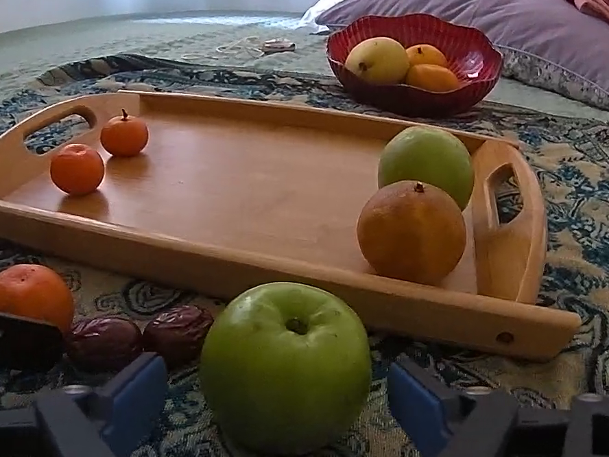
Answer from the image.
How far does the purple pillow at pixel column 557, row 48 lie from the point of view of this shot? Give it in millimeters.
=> Approximately 749 mm.
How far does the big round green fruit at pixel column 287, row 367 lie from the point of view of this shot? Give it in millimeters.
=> Approximately 142 mm.
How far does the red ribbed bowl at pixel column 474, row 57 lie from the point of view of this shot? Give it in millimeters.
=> Approximately 572 mm.
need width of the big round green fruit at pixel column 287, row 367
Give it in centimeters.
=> Approximately 5.2 cm.
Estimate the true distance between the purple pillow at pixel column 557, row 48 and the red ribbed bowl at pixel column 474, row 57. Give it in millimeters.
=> Approximately 318 mm.
